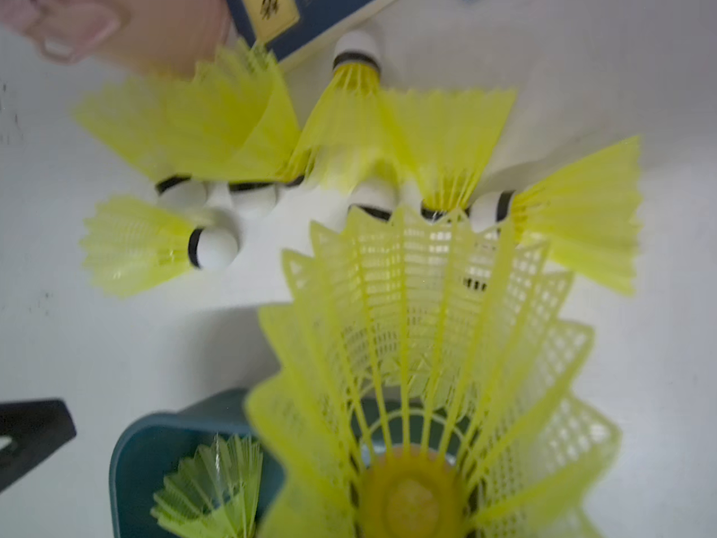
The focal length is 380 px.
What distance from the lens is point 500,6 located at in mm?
186

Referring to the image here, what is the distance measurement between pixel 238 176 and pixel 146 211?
0.343 ft

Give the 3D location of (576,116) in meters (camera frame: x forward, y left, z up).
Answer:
(0.179, -0.112, 0.073)

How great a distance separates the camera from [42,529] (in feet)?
1.30

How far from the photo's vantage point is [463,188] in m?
0.19

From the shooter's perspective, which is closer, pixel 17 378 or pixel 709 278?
pixel 709 278

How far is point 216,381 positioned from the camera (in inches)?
11.50

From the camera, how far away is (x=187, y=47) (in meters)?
0.24

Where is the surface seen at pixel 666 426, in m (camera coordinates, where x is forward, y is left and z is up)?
(0.181, -0.158, -0.075)

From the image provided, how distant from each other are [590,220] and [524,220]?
0.096 ft

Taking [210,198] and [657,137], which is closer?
[657,137]

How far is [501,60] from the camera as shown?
18.9cm

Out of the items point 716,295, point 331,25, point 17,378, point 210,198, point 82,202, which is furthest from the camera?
point 17,378

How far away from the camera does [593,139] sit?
0.18 metres

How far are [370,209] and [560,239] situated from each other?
0.312ft

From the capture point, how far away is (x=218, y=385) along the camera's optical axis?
11.49 inches

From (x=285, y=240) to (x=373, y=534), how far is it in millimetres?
187
